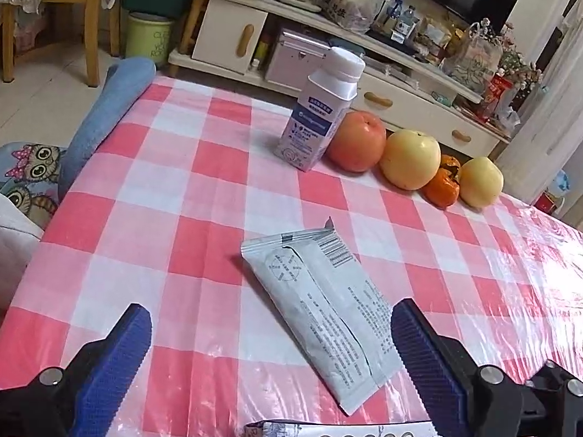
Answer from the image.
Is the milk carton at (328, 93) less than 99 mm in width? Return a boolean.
true
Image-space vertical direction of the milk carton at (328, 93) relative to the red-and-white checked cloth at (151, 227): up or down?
up
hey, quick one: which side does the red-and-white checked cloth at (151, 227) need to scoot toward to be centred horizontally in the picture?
right
